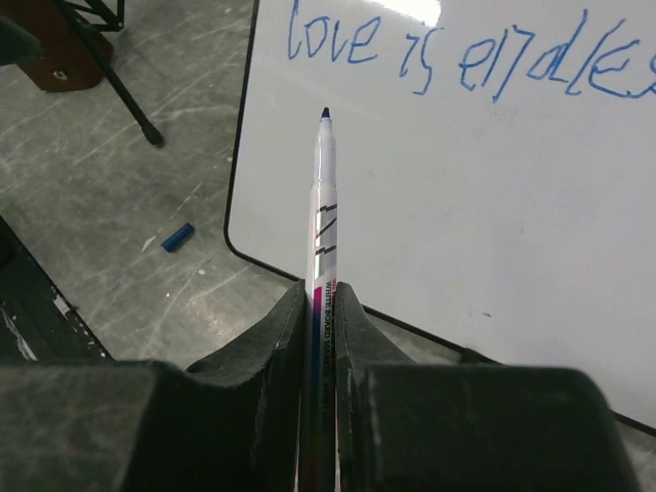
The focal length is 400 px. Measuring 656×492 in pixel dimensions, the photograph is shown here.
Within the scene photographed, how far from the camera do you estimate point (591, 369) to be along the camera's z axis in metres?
0.288

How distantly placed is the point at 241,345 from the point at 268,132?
308 millimetres

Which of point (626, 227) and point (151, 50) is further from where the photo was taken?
point (151, 50)

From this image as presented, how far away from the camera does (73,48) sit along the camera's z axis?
56.4 centimetres

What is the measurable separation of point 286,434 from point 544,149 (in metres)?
0.262

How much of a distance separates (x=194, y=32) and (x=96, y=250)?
0.345 metres

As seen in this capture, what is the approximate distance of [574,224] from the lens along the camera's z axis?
274 millimetres

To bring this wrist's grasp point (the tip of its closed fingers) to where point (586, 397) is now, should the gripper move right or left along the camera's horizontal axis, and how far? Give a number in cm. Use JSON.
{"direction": "right", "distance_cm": 2.5}

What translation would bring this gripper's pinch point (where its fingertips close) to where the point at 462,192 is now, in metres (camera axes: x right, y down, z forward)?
(0.101, -0.058, 0.154)

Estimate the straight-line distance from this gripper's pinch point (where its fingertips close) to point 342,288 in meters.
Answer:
0.010

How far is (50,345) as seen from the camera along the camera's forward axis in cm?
46.0

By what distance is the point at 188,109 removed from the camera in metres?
0.537

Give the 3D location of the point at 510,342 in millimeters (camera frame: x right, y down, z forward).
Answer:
(136, 77, 311)

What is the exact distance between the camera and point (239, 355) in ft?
0.278

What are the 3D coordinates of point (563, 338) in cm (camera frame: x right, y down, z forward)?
(16.7, 7.0, 29.2)

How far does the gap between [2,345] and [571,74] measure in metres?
0.633

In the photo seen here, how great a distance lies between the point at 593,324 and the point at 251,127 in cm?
32.3

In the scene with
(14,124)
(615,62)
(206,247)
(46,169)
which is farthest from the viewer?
(14,124)

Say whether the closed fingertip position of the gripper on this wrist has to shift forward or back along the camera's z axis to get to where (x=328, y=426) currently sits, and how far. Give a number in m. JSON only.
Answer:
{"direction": "back", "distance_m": 0.043}

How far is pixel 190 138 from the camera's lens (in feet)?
1.702

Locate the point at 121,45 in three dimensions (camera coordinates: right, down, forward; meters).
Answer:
(-0.334, -0.309, 0.619)

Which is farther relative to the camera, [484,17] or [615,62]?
[484,17]

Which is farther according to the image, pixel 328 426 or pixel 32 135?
pixel 32 135

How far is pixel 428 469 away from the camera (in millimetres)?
28

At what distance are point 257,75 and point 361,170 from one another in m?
0.132

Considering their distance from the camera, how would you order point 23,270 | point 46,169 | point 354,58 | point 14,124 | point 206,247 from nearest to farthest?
point 354,58 < point 206,247 < point 23,270 < point 46,169 < point 14,124

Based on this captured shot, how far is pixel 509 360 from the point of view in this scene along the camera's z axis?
0.314 m
